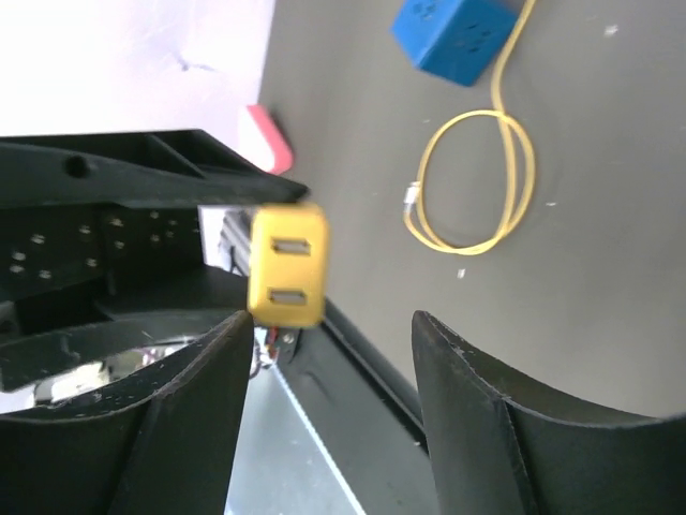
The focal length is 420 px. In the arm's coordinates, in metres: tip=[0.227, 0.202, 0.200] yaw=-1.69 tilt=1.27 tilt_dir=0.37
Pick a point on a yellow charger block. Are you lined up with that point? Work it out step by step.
Yellow charger block: at (289, 244)
Where the gripper would land if lowered vertically: (595, 317)
Gap right in the image ≈ 0.001 m
Gap up in the image ≈ 0.025 m
Image right, in the arm's axes = (cos(yaw), sin(yaw)) = (cos(-1.69), sin(-1.69)) = (-0.119, -0.993)
Image up, in the arm's axes = (-sin(yaw), cos(yaw)) = (0.993, -0.119)
Move = gap right × image right + gap up × image up = 0.001 × (-0.119, -0.993) + 0.025 × (0.993, -0.119) = (0.025, -0.004) m
New position = tip + move = (0.227, 0.202) + (0.025, -0.004) = (0.252, 0.198) m
Distance to move = √(0.025² + (-0.004)²) = 0.025 m
Lined up (within 0.02 m)? 0.025 ≥ 0.02, so no
